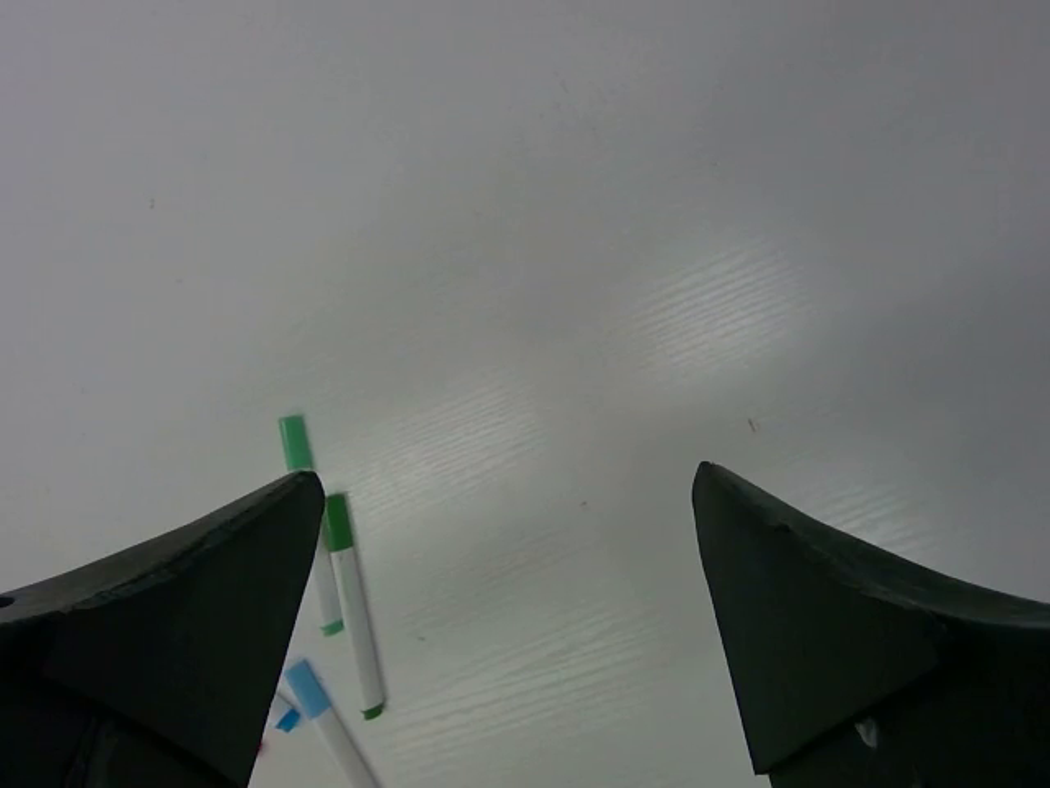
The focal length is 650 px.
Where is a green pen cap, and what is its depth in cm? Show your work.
Pixel: (340, 529)
Opposite edges: (335, 495), (340, 550)
Size in the image = sqrt((340 - 335)^2 + (550 - 495)^2) = 55 px
Physical size: about 3.0 cm
Distance from the camera = focal length * physical size / size in the image = 650 * 3.0 / 55 = 35.5 cm
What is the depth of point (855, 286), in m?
0.301
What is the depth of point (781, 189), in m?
0.308
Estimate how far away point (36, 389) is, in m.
0.390
